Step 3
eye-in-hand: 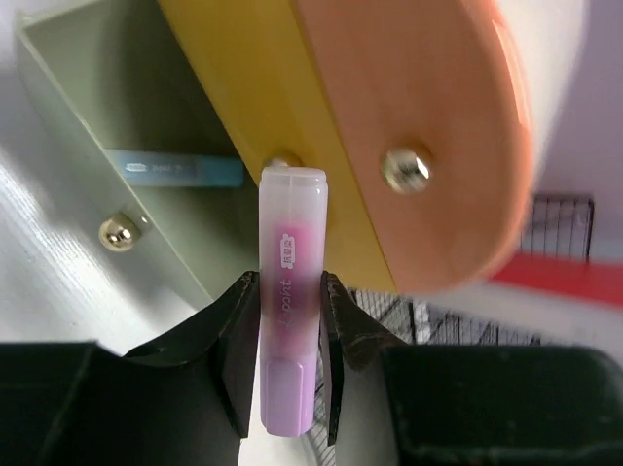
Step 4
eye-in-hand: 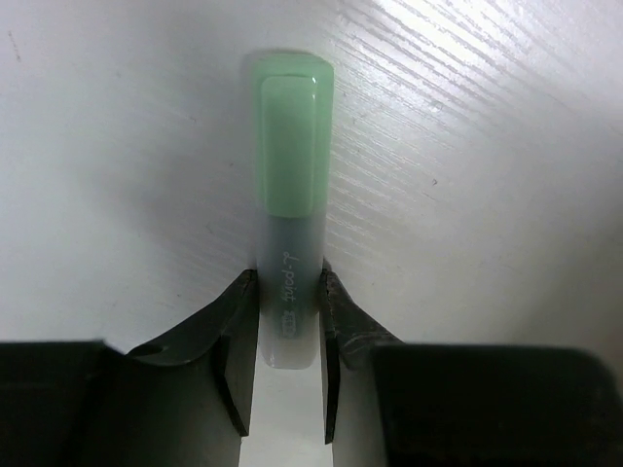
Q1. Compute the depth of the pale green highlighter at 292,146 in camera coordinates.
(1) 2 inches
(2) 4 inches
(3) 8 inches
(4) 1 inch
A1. (2)

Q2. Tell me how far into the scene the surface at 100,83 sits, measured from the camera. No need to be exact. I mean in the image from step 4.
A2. 5 inches

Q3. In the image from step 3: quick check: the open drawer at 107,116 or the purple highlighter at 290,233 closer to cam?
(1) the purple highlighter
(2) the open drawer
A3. (1)

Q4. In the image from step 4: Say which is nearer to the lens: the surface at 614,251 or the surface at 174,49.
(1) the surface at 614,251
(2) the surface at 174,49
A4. (2)

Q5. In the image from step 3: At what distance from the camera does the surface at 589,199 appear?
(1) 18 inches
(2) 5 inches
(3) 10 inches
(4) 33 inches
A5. (1)

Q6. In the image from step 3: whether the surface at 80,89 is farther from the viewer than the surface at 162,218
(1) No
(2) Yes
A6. (1)

